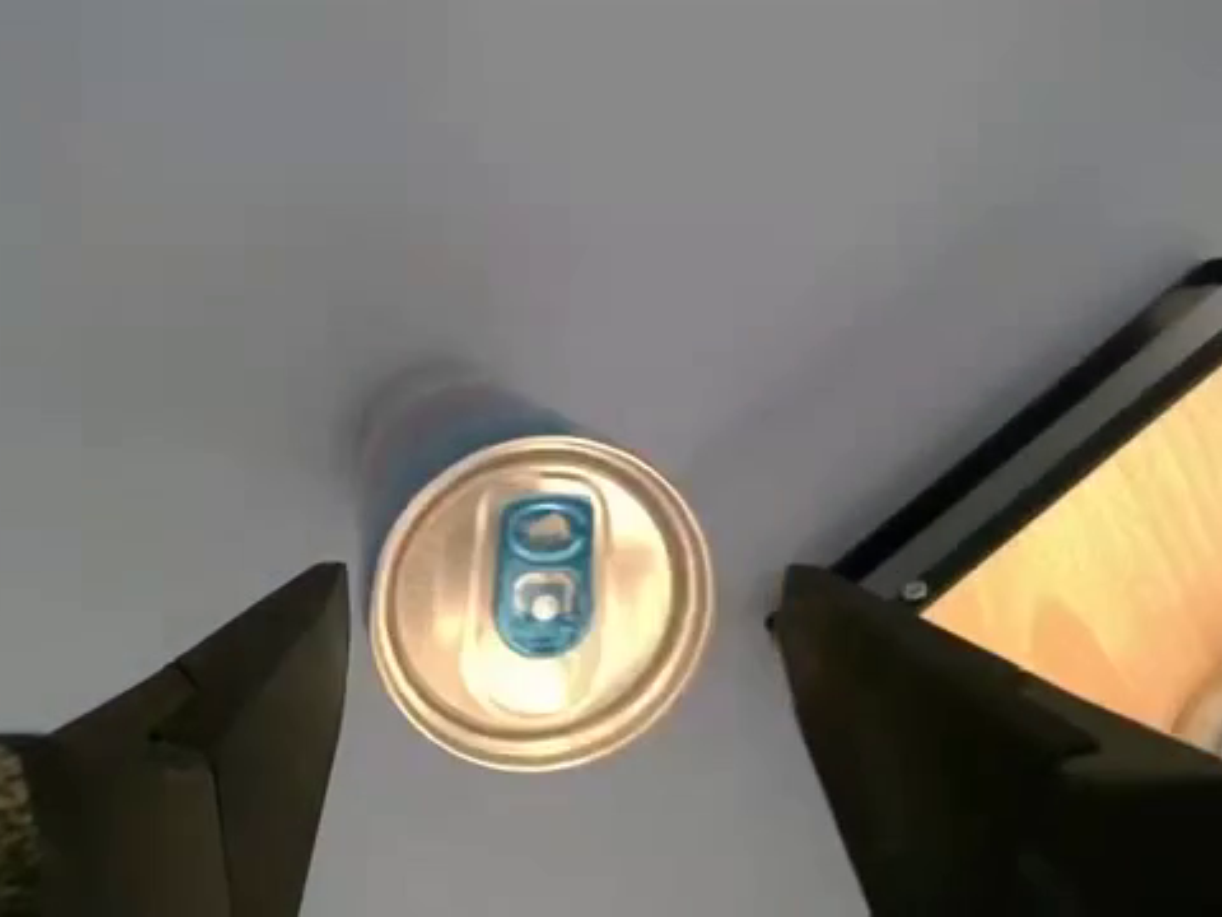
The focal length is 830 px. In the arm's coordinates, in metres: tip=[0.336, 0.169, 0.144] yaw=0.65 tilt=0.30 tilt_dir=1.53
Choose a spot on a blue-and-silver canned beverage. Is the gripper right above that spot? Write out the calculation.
Blue-and-silver canned beverage: pixel (543, 599)
Spot straight below the gripper: (553, 582)
Gap right in the image ≈ -0.001 m
Gap up in the image ≈ -0.003 m
Image right, in the arm's axes = (cos(yaw), sin(yaw)) = (cos(0.65), sin(0.65)) = (0.796, 0.605)
Image up, in the arm's axes = (-sin(yaw), cos(yaw)) = (-0.605, 0.796)
Move = gap right · image right + gap up · image up = -0.001 · (0.796, 0.605) + (-0.003) · (-0.605, 0.796) = (0.001, -0.003) m
New position = tip + move = (0.336, 0.169) + (0.001, -0.003) = (0.337, 0.166) m
Distance to move = √(0.001² + (-0.003)²) = 0.003 m
Lined up (within 0.02 m)? 0.003 < 0.02, so yes
